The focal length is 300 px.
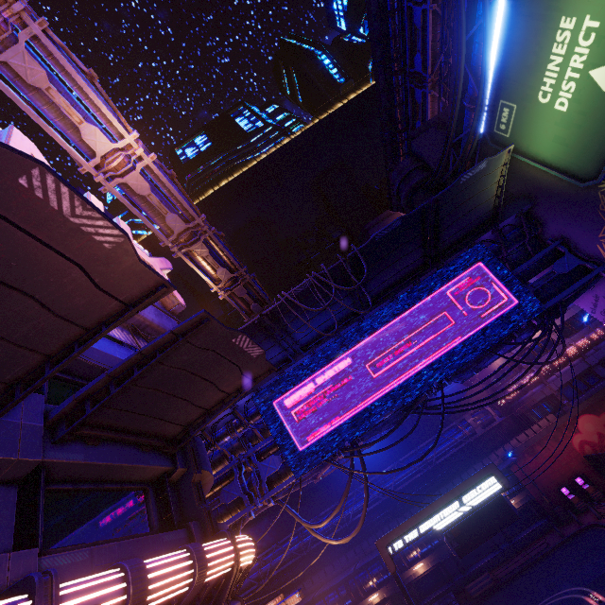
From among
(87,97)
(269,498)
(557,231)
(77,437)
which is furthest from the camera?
(557,231)

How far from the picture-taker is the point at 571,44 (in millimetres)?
10211

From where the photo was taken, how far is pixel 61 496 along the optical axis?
670 cm

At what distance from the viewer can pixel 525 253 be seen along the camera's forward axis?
16.8m

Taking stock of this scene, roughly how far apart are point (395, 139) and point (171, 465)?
174 ft

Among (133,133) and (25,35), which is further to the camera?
(133,133)

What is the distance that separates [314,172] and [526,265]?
66669mm

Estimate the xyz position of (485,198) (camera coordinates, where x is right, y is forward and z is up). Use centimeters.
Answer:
(878, 1452, 497)

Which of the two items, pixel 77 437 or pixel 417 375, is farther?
pixel 417 375

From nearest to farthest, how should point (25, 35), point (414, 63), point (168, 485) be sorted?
point (168, 485), point (25, 35), point (414, 63)

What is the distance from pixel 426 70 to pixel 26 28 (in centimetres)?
4000

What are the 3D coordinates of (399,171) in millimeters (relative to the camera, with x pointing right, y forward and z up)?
(7462, 23297, 10083)

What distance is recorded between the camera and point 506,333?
1415 centimetres

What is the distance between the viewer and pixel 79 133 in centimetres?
1255

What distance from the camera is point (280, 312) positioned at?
1185 cm

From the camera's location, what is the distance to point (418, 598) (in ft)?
89.7

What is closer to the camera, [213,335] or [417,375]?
[213,335]

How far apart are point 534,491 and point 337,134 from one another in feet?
245

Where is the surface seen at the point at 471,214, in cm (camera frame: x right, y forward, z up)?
(827, 1482, 433)

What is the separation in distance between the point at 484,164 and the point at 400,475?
97.0 feet

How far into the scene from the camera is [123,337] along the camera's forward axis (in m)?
10.5

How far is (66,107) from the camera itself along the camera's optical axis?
11578mm

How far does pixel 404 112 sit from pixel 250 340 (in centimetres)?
4818
